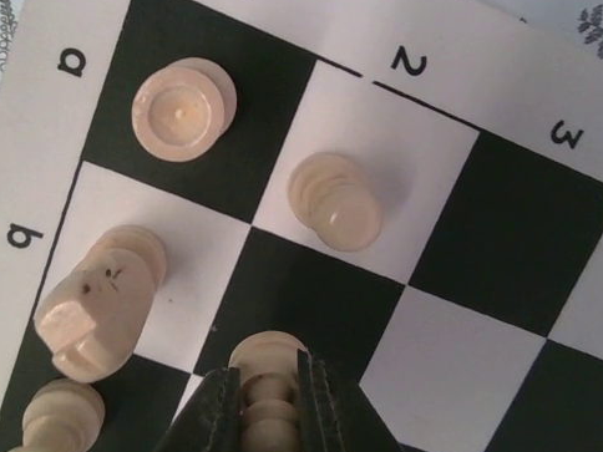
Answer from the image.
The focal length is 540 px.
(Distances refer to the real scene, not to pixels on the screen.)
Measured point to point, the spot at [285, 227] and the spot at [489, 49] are 2in apart.
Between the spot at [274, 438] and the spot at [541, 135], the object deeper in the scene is the spot at [541, 135].
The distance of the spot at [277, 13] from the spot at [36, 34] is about 2in.
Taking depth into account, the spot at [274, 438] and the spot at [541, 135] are 3in apart.
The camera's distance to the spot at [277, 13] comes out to 4in.
